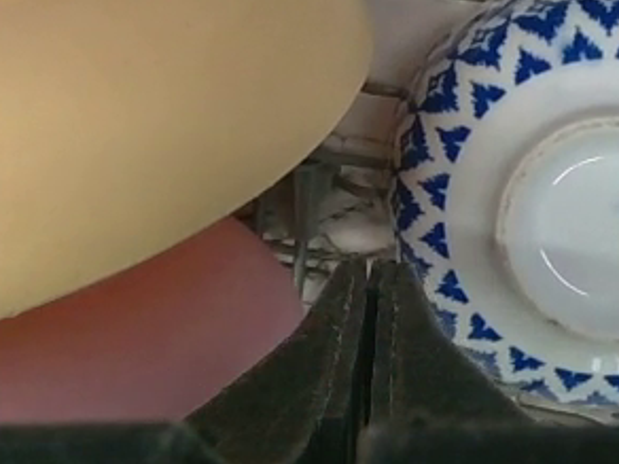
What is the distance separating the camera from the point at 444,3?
229 mm

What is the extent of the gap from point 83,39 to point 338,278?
0.05m

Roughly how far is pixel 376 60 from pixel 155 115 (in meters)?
0.13

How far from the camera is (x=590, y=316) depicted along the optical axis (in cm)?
17.1

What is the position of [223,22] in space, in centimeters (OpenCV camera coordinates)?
(-1.4, -3.4, 13.4)

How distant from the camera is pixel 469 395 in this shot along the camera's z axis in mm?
86

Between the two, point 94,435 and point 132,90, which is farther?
point 132,90

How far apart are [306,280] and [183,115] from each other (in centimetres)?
14.5

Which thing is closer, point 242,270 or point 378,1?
point 242,270

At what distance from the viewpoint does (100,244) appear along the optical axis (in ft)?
0.38

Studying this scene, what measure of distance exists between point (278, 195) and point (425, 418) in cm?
18.4

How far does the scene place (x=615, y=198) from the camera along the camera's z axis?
0.540 feet

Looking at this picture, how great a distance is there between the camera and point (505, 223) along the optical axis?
0.17 m

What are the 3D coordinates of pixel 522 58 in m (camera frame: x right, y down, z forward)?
(0.047, -0.038, 0.177)

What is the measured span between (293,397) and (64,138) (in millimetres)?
50

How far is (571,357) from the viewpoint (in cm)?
18.2

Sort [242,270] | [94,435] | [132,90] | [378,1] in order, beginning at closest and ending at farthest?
[94,435], [132,90], [242,270], [378,1]

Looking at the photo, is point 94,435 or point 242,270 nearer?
point 94,435

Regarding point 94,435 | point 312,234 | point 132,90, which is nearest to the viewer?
point 94,435

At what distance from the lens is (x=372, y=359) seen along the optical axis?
102 millimetres

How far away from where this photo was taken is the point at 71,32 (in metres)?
0.12

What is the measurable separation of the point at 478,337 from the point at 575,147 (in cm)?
5.3

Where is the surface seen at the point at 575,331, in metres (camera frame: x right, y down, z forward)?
(0.056, 0.021, 0.172)
